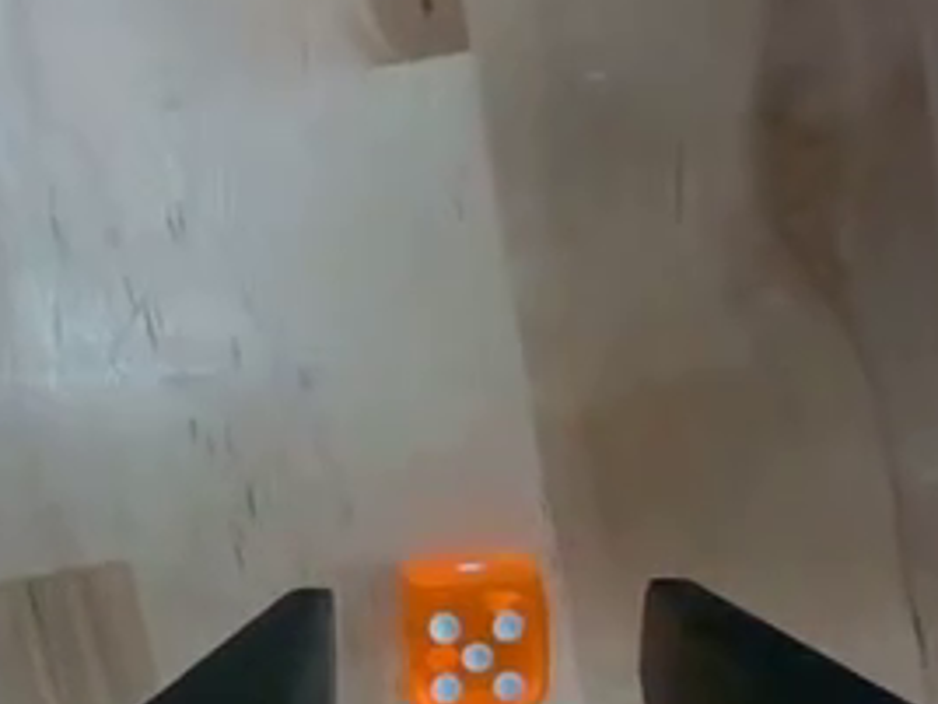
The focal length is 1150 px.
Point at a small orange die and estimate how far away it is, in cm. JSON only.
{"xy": [474, 604], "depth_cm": 11.6}
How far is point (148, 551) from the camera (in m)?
0.118
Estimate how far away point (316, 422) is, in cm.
11.7
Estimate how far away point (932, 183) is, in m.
0.114
